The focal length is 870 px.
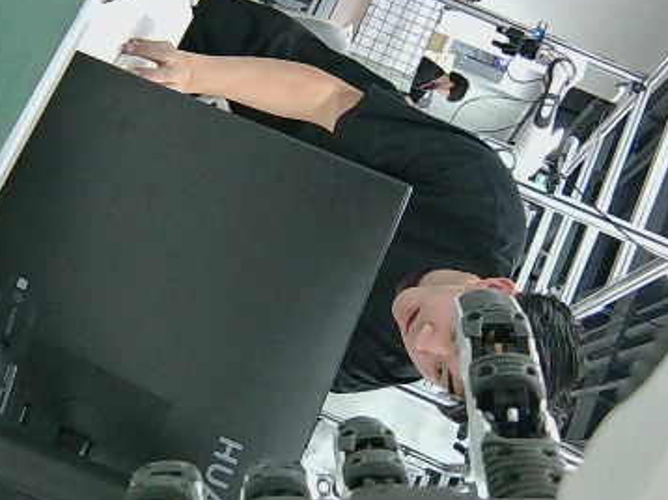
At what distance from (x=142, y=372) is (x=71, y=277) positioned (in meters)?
0.088

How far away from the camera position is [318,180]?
0.595 metres

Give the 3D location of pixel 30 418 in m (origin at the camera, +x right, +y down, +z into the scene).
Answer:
(-0.231, 0.129, 0.651)

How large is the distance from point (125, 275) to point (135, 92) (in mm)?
131

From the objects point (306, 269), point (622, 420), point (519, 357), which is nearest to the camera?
point (622, 420)

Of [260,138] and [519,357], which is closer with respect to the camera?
[519,357]

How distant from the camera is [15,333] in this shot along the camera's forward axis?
64.9 cm

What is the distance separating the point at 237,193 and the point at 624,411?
0.537 metres

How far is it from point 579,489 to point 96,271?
584 millimetres

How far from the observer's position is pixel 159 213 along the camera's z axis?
61.8cm

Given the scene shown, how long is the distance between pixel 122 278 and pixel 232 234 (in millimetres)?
90

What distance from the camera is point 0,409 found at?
65.6 centimetres

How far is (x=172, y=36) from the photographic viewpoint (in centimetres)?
128.2

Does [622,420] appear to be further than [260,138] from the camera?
No

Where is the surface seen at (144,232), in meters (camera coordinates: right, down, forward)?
(-0.136, -0.013, 0.621)

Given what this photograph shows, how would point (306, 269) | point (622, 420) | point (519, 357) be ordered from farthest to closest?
point (306, 269)
point (519, 357)
point (622, 420)

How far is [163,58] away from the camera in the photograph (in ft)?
3.902

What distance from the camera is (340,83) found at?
1466mm

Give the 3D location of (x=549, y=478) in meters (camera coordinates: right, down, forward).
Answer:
(0.045, 0.048, 0.179)

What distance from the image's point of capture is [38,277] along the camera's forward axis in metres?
0.641

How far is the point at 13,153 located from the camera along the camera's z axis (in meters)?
0.300

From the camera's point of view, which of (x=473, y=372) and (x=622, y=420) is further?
(x=473, y=372)

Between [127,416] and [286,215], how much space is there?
0.193 metres
